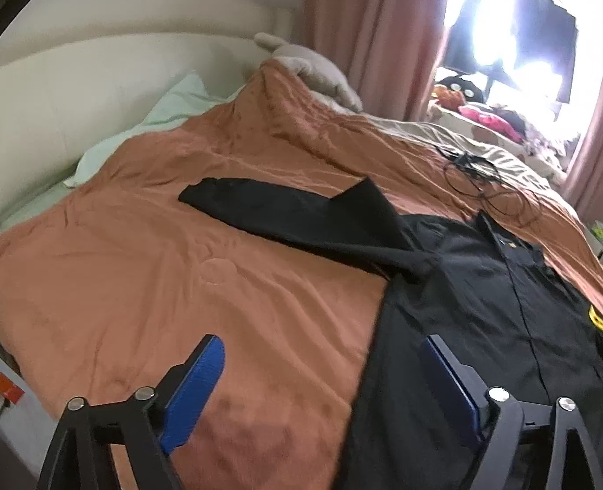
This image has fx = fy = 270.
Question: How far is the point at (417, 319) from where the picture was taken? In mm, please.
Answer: ~317 mm

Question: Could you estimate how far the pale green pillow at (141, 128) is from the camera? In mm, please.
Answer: ~668 mm

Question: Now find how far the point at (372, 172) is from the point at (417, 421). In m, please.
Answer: ~0.632 m

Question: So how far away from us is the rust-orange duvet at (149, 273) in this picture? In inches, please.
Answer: ~12.8 in

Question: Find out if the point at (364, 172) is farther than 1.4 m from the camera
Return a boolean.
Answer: False

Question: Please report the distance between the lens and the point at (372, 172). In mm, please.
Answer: ~709 mm

